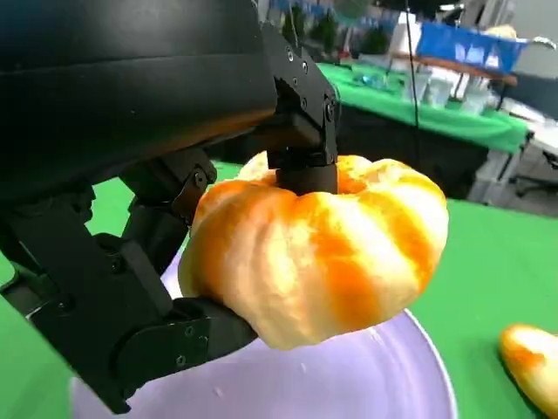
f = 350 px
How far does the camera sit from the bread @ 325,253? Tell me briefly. 4.0 in, roughly.
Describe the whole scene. A black gripper grasps a golden-brown, bread-like item above a pale purple plate on a green surface. Another similar-looking item lies at the right edge of the view. Behind, a second green-covered table holds clear cups and a blue container, with more clutter beyond it.
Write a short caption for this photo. A black robotic gripper holds a bread roll over a pale purple plate on a green table.
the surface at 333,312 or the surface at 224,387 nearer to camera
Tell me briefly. It looks like the surface at 333,312 is nearer.
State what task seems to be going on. Moving bread to or from a plate
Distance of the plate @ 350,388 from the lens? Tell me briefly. The camera is 7.7 in from the plate @ 350,388.
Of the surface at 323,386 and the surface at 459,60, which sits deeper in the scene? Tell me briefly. Looks like the surface at 459,60.
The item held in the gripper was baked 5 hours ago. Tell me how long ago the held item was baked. The held item was baked 5 hours ago.
